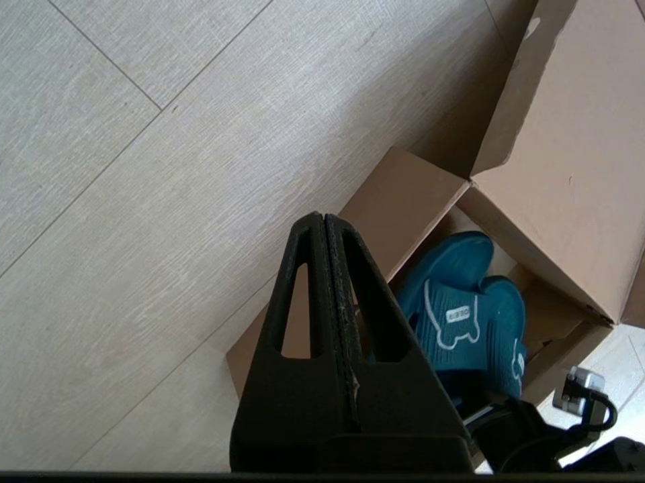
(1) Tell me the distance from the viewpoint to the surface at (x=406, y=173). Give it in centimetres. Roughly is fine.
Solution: It's about 42 cm away.
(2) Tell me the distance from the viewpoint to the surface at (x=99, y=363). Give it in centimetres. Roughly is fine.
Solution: It's about 44 cm away.
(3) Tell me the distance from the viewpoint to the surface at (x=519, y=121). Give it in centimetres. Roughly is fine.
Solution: It's about 35 cm away.
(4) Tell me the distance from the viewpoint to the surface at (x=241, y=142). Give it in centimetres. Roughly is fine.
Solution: It's about 41 cm away.
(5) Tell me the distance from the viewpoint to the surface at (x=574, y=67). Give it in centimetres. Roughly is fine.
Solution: It's about 42 cm away.
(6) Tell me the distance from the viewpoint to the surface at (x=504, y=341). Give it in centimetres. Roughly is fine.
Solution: It's about 49 cm away.
